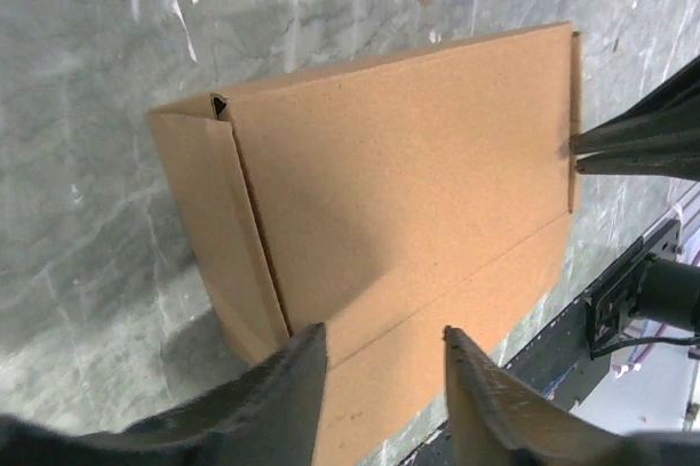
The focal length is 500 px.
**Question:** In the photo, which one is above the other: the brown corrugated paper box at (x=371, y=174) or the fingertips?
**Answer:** the brown corrugated paper box at (x=371, y=174)

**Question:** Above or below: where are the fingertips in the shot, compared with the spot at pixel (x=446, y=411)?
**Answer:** above

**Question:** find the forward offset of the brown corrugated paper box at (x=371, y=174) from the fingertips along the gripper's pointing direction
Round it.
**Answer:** 2 inches

